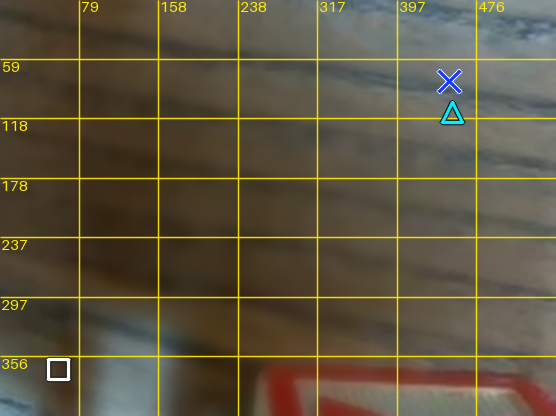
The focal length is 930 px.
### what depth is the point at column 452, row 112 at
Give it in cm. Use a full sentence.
The point at column 452, row 112 lies at roughly 9.5 cm from the camera.

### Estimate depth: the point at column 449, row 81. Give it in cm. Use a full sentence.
Judging by eye, the point at column 449, row 81 is 9.4 cm from the camera.

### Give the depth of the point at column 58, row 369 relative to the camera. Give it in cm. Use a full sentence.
Along the camera's viewing axis, the point at column 58, row 369 is 9.8 cm out.

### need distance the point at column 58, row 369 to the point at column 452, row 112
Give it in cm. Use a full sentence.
The actual distance between the point at column 58, row 369 and the point at column 452, row 112 is close to 4.8 cm.

